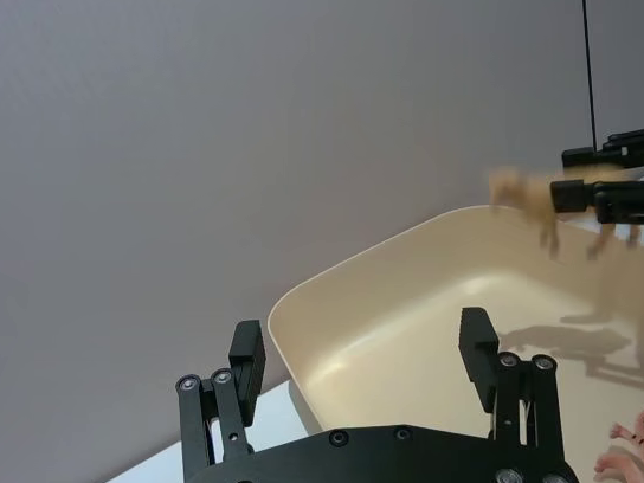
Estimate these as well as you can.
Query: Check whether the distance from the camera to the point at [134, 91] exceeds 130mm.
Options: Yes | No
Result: Yes
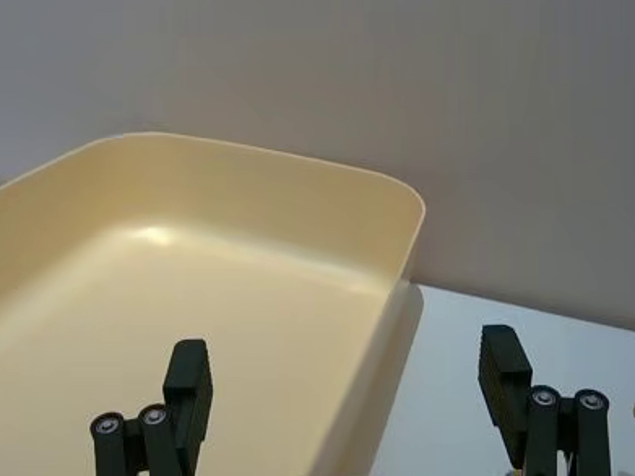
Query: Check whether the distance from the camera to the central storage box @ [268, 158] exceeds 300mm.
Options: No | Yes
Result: Yes
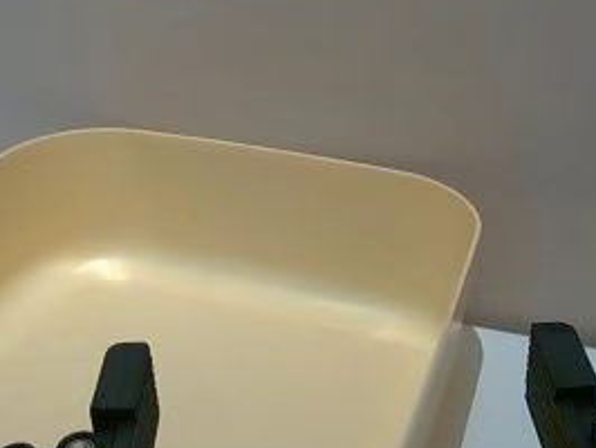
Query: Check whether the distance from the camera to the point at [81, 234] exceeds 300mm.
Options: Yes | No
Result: Yes
